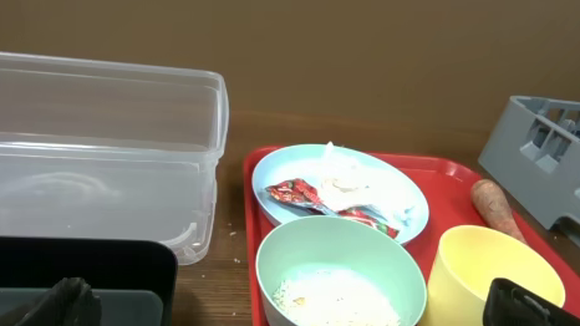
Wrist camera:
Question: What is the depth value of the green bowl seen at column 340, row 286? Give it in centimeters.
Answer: 32 centimeters or so.

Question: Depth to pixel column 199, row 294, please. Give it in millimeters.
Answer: Roughly 307 millimeters from the viewpoint.

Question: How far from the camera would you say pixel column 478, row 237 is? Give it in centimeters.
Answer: It's roughly 28 centimeters from the lens.

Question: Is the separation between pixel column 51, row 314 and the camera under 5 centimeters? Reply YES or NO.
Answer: NO

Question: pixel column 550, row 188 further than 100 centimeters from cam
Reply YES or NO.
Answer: NO

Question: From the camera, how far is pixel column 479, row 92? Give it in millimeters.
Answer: Somewhere near 647 millimeters.

